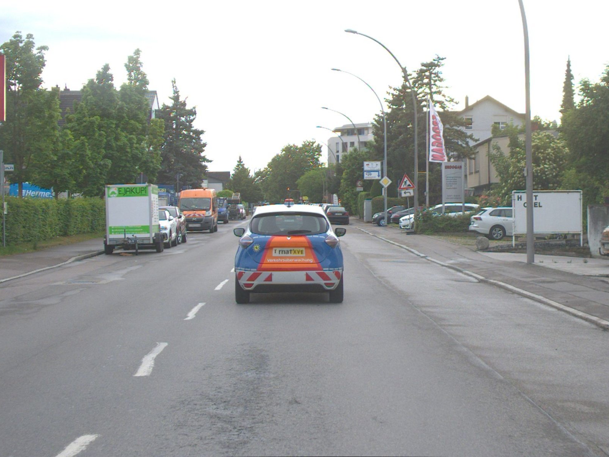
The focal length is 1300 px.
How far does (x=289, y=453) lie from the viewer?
8074 mm

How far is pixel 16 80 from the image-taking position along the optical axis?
132 ft

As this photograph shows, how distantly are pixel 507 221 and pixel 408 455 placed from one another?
49070 millimetres

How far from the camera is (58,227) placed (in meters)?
50.0

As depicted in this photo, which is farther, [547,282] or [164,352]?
[547,282]

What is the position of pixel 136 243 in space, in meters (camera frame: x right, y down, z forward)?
(-5.57, 0.48, 43.19)

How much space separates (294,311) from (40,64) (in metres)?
29.1

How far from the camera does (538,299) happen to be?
22001 millimetres

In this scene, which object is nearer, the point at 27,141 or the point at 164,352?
the point at 164,352

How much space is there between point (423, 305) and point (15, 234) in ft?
82.2

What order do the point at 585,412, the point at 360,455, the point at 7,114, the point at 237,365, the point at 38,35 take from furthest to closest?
the point at 38,35 > the point at 7,114 > the point at 237,365 > the point at 585,412 > the point at 360,455

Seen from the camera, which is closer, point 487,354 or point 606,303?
point 487,354

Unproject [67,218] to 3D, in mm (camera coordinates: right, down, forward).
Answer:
(-9415, -379, 51947)

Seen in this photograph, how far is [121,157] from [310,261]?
4815cm

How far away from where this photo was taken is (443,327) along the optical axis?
16.5m

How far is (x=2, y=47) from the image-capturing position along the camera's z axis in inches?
1799

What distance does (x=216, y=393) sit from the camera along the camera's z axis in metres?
10.7

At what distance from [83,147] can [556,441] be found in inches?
1885

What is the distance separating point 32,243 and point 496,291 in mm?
23526

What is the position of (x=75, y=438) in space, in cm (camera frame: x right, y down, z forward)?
(-155, 141, 889)

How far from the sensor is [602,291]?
2252 cm

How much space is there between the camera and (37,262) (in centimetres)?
3596

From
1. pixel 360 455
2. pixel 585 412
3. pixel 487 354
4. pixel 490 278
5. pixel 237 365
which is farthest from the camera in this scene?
pixel 490 278
